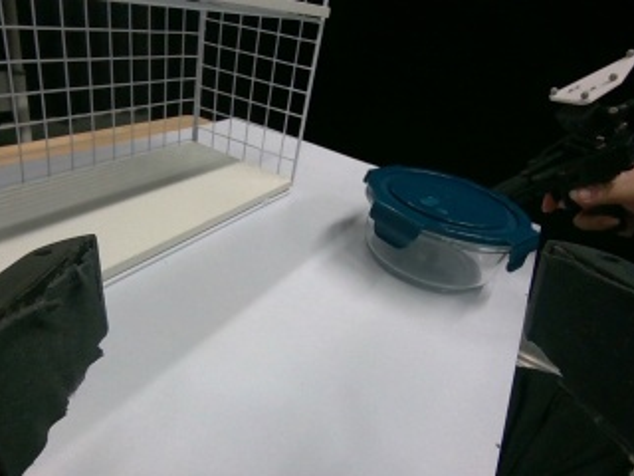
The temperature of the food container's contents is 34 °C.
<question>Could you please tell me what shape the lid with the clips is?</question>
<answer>The lid is round.</answer>
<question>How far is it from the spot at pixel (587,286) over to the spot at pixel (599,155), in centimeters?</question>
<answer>approx 42.3 cm</answer>
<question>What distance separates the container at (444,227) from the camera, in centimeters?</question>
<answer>About 34.7 cm from the camera.</answer>
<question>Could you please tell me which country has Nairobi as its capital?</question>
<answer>Kenya</answer>
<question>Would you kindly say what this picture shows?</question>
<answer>It shows a round glass container with a blue lid on a white table, near a white wire rack, with dark gripper fingers at the edges of the view.</answer>
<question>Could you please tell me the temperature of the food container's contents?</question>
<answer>The contents are at 34 °C.</answer>
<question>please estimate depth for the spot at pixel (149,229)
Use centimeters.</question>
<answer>Looks like 35.0 cm.</answer>
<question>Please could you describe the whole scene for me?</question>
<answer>A clear glass container with a blue clip-on lid sits on a white tabletop, with a white wire-grid rack to the left. Two dark gripper fingers reach in from the lower left and right, and part of a hand beside a black device is visible at the right edge. The background is mostly dark.</answer>
